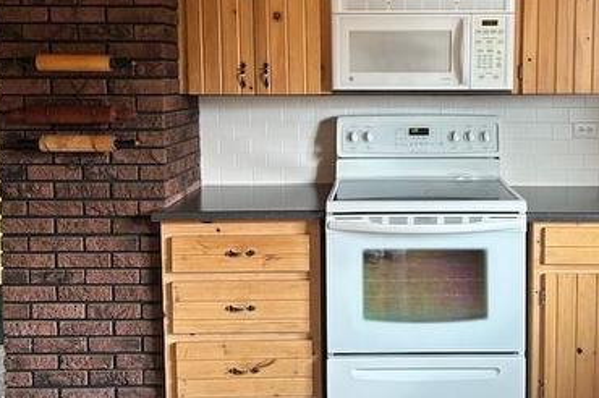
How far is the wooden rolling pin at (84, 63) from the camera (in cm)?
241.0
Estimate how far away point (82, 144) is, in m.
2.445
